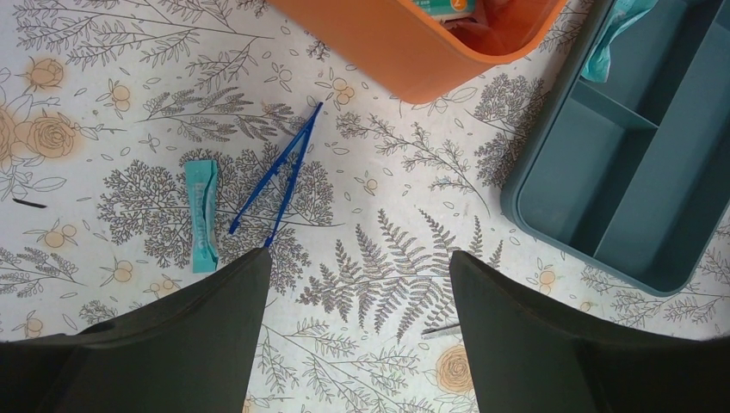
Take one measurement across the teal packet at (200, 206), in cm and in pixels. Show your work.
Physical span ≈ 7.5 cm
Edge pixels: (200, 160), (202, 272)
Span in the image = √((202 - 200)² + (272 - 160)²) = 112 px
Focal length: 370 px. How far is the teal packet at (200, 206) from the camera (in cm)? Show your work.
Distance from the camera = focal length × physical span / span in the image = 370 × 7.5 / 112 = 24.8 cm
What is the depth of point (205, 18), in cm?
23.9
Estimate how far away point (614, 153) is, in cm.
28.2
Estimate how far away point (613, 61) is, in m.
0.275
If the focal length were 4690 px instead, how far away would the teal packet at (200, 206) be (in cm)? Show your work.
Distance from the camera = focal length × physical span / span in the image = 4690 × 7.5 / 112 = 314.1 cm
